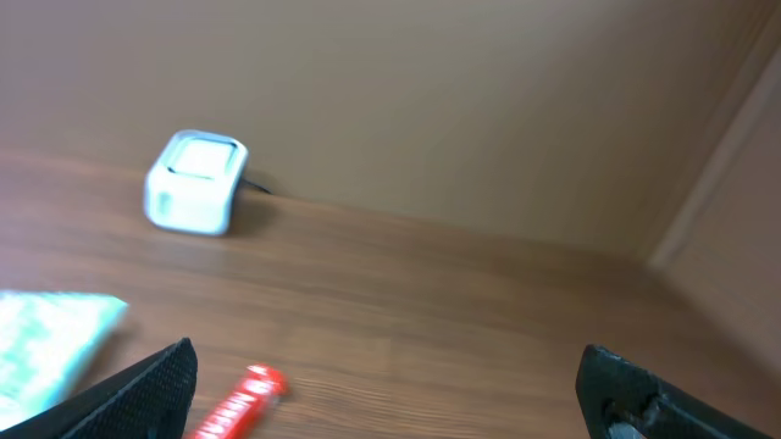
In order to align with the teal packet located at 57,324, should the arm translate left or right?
I'm going with left.
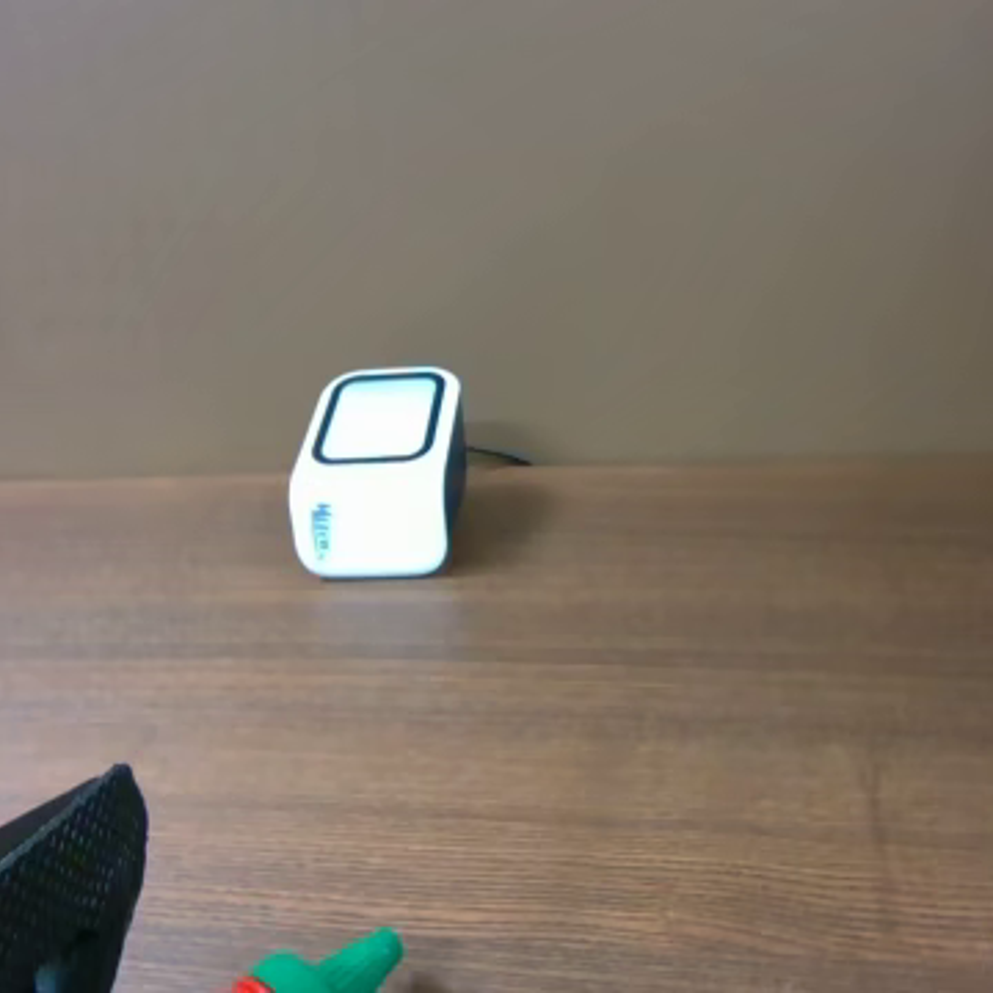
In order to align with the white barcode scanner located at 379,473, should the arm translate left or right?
I'm going with left.
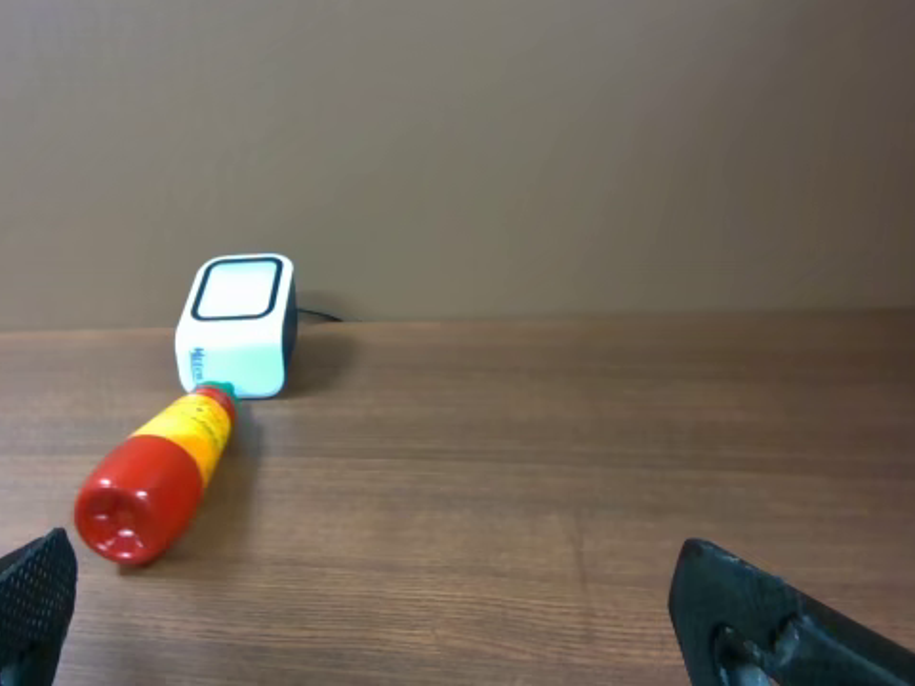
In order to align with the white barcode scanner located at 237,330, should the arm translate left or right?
I'm going with left.
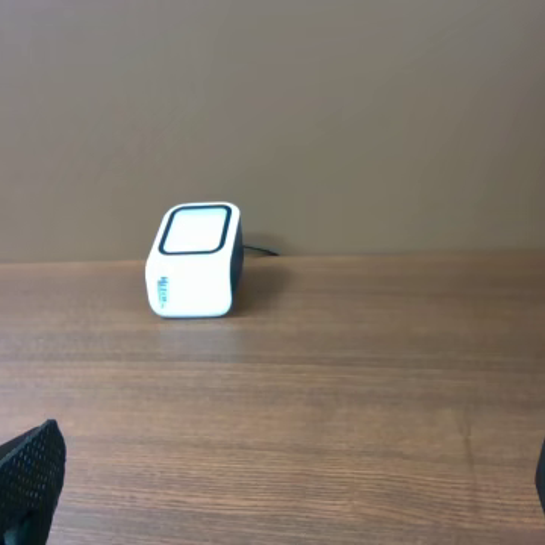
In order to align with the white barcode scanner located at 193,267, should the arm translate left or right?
I'm going with left.
